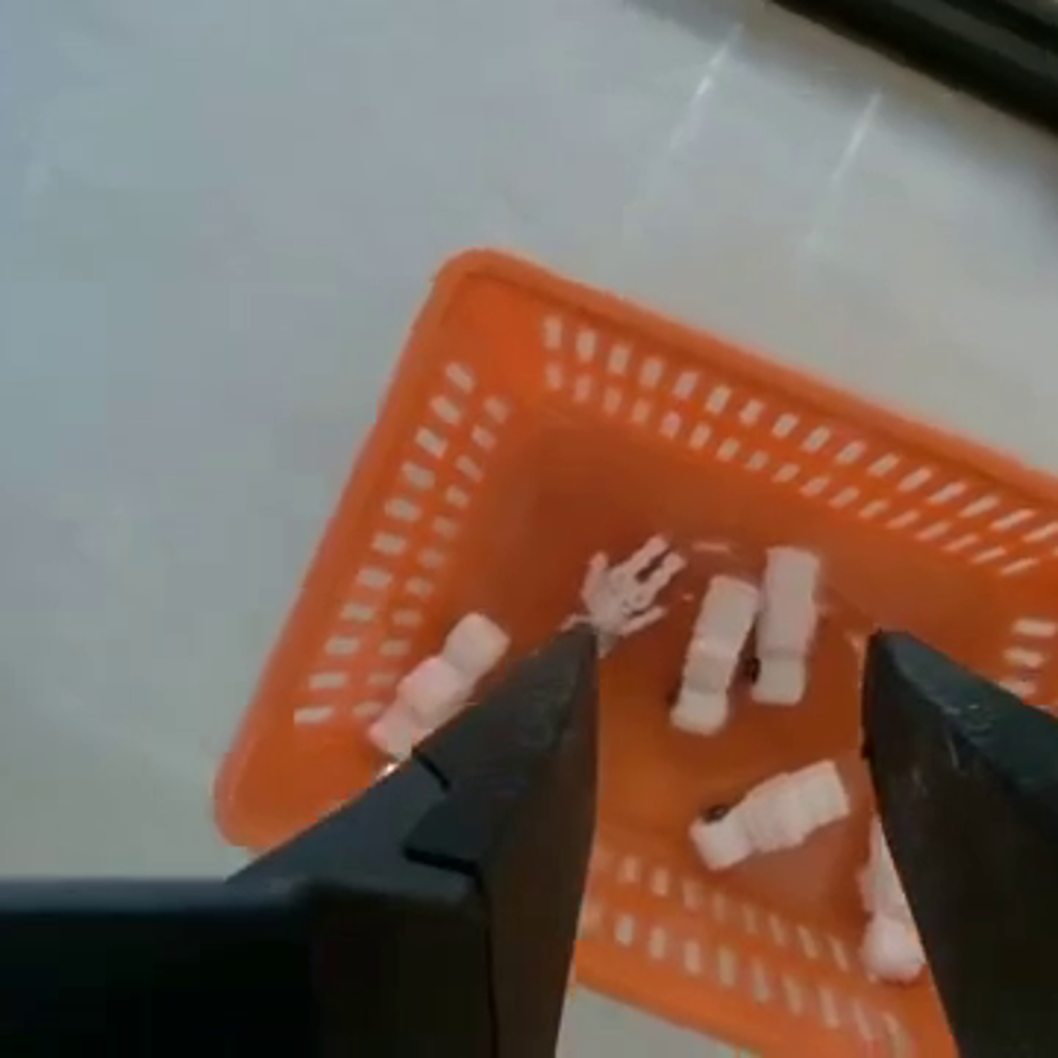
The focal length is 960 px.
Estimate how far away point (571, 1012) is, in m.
0.22
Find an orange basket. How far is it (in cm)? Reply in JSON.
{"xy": [589, 427], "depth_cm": 22.2}
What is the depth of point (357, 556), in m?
0.17
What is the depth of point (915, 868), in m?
0.09
